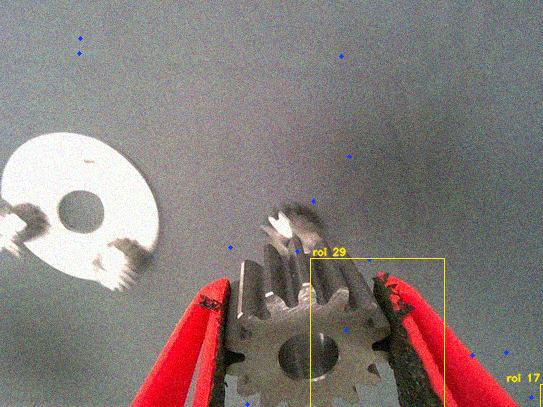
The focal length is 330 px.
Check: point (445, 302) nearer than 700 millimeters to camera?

yes

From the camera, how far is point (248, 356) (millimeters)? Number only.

78

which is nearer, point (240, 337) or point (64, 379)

point (240, 337)

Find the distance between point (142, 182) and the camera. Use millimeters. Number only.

288

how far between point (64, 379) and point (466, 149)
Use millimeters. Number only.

472

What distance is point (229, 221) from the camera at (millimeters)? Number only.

301

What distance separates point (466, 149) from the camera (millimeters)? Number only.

295

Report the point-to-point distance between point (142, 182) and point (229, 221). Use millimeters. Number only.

85

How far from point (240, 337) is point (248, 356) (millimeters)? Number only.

6

